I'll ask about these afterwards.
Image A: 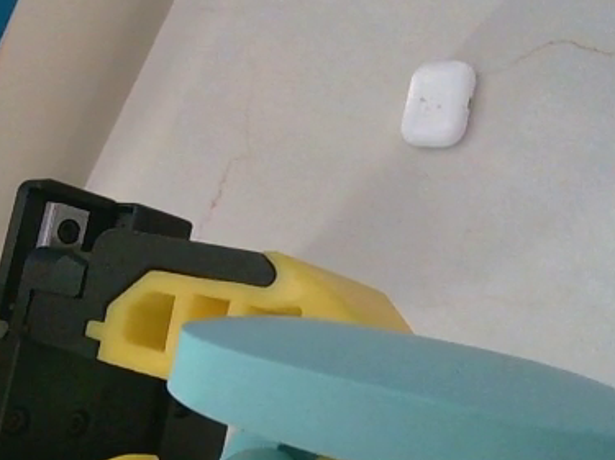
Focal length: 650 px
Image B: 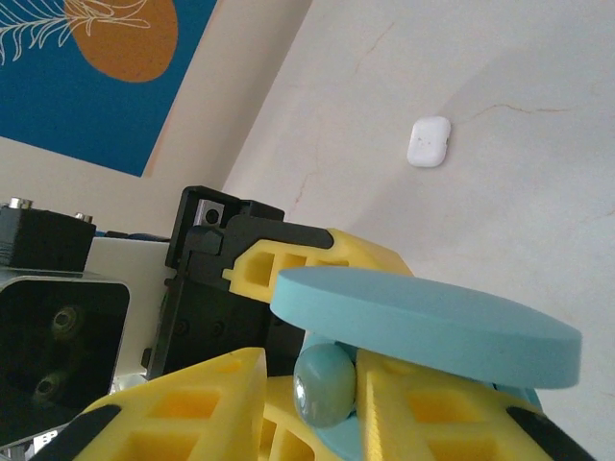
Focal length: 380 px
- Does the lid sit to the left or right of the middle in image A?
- Right.
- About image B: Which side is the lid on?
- Right.
